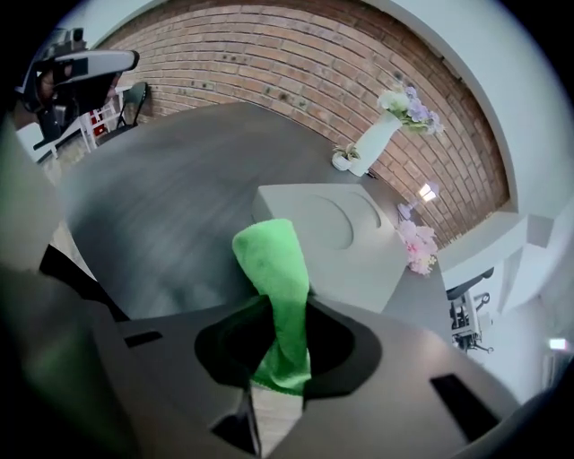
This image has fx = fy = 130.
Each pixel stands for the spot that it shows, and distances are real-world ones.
Next, the distance between point (303, 160) and point (372, 192). 27.6 centimetres
I need to know which is nearer the camera, point (196, 186) or point (372, 192). Point (196, 186)
Say the depth of point (303, 160). 33.1 centimetres
Order point (371, 232) and point (244, 131) by distance to the camera: which is closest? Point (371, 232)
what is the distance from camera to point (302, 129) minus the distance to point (208, 159) 31.1 centimetres
